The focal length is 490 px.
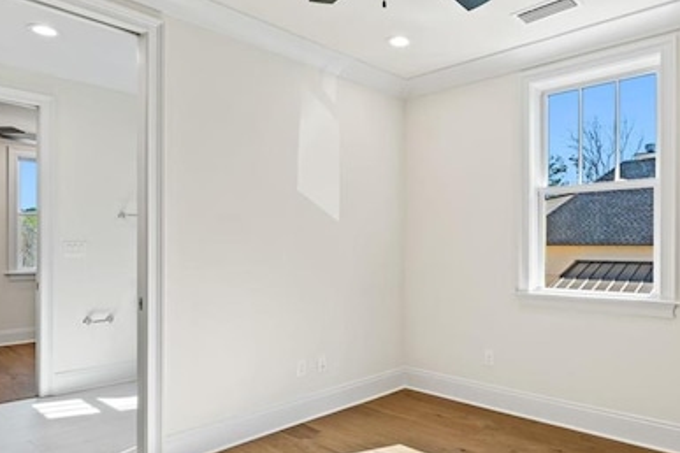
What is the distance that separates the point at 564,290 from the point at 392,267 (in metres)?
1.50

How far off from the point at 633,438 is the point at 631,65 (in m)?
2.45

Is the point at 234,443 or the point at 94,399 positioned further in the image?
the point at 94,399

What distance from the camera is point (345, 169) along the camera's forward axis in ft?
13.0

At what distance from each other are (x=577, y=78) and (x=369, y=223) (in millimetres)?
1952

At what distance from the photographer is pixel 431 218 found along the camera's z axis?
13.8ft

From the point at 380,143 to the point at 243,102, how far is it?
1.31 metres

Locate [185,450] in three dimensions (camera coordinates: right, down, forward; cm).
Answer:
(-88, 132, 300)

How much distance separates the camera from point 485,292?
377 centimetres

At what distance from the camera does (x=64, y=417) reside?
12.8ft

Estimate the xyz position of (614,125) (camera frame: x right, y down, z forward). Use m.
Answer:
(1.92, -0.71, 3.20)

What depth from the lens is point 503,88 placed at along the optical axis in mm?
3690

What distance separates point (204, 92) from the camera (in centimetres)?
319

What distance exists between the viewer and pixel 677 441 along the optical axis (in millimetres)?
2673

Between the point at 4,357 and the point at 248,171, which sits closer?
the point at 248,171

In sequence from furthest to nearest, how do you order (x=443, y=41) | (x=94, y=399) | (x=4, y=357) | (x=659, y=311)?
(x=4, y=357)
(x=94, y=399)
(x=443, y=41)
(x=659, y=311)

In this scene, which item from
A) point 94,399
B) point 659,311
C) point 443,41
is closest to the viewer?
point 659,311

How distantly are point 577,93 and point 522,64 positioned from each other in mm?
458

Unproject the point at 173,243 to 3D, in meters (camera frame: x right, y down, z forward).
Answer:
(-0.94, 0.10, 3.03)

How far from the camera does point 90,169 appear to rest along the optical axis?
15.8 feet

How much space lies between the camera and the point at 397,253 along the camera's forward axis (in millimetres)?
4368

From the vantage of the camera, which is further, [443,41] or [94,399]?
[94,399]

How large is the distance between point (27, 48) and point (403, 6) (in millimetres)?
2887
